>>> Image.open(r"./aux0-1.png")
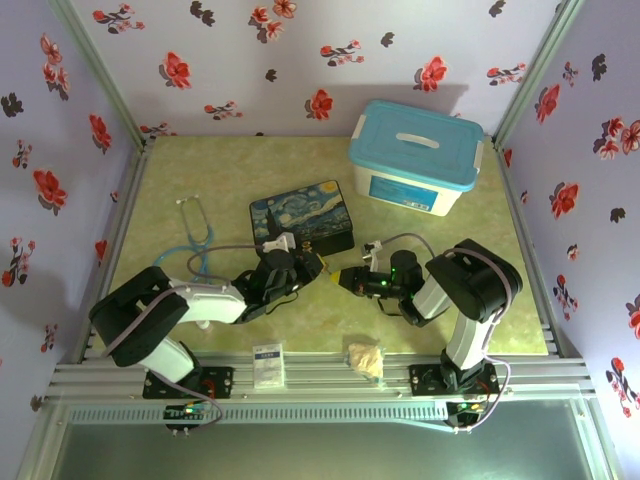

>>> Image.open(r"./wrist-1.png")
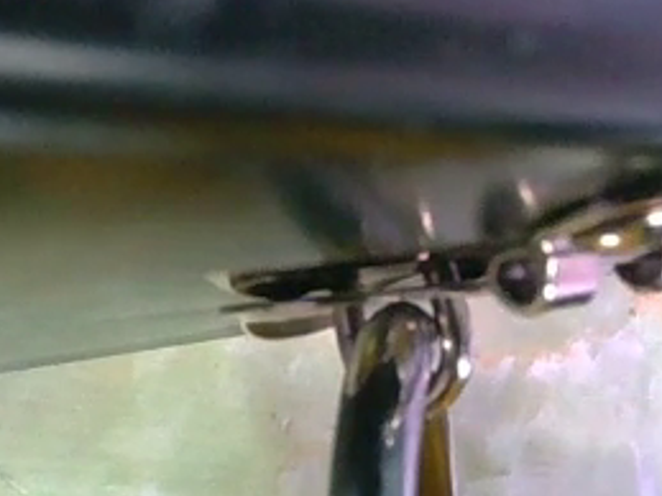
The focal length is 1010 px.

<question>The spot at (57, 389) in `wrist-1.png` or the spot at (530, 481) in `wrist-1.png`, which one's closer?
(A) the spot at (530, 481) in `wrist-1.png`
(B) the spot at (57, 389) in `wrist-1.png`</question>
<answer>(B) the spot at (57, 389) in `wrist-1.png`</answer>
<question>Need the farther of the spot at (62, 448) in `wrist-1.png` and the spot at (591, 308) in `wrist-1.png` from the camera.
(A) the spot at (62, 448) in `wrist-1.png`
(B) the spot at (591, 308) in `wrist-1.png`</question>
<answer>(B) the spot at (591, 308) in `wrist-1.png`</answer>
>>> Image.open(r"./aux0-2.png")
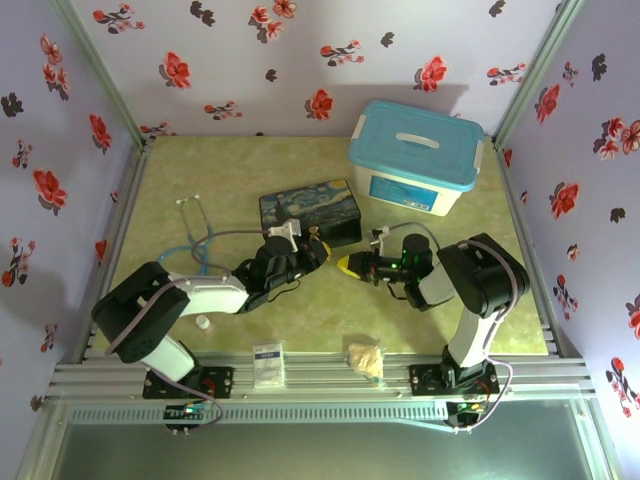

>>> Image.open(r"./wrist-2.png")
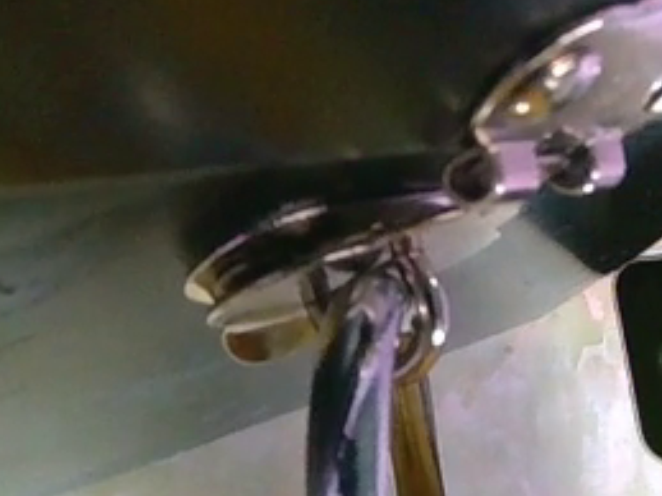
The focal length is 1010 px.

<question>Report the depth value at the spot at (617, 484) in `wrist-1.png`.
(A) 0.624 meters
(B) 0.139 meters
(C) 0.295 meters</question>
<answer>(C) 0.295 meters</answer>
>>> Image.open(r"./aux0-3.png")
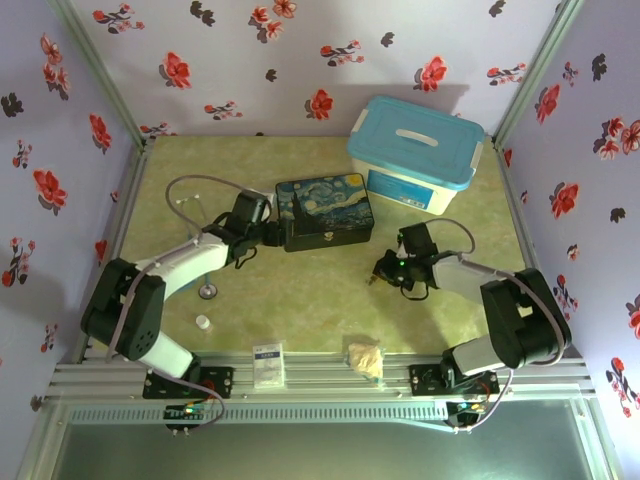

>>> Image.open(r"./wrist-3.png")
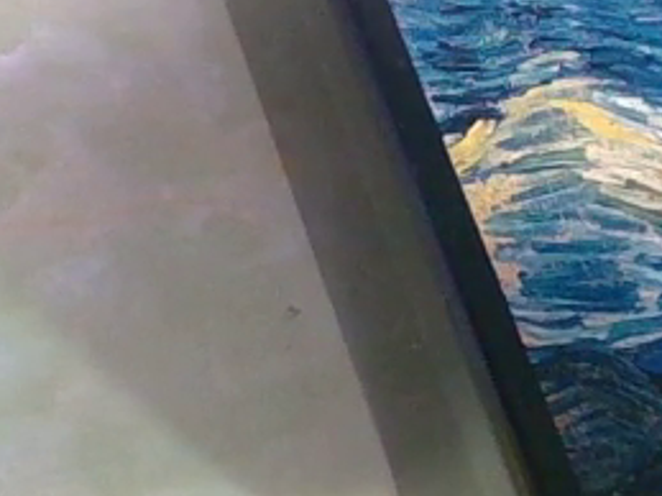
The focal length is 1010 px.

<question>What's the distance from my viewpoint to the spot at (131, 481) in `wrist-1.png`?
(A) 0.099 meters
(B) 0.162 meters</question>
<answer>(B) 0.162 meters</answer>
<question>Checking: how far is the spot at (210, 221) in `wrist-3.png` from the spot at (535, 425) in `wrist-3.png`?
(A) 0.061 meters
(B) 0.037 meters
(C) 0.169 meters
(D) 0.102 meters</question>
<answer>(D) 0.102 meters</answer>
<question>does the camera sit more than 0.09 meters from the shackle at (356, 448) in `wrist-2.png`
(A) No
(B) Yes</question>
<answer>(A) No</answer>
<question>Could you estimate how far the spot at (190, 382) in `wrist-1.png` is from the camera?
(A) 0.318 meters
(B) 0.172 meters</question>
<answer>(B) 0.172 meters</answer>
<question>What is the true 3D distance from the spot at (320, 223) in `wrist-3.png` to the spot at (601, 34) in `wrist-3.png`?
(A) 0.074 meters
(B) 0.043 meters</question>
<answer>(A) 0.074 meters</answer>
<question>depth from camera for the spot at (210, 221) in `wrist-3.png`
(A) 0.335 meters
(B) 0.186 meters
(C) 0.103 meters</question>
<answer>(B) 0.186 meters</answer>
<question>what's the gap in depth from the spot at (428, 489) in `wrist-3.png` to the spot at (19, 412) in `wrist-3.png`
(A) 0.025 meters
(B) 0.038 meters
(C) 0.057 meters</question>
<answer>(A) 0.025 meters</answer>
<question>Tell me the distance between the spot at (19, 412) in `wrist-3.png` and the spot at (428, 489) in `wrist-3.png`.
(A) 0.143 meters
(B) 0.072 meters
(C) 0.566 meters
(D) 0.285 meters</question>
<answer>(B) 0.072 meters</answer>
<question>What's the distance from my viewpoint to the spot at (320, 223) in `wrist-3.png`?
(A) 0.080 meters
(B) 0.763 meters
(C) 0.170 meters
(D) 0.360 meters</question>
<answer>(C) 0.170 meters</answer>
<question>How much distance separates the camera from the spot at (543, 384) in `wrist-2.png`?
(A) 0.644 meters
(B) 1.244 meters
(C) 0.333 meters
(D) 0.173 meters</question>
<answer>(C) 0.333 meters</answer>
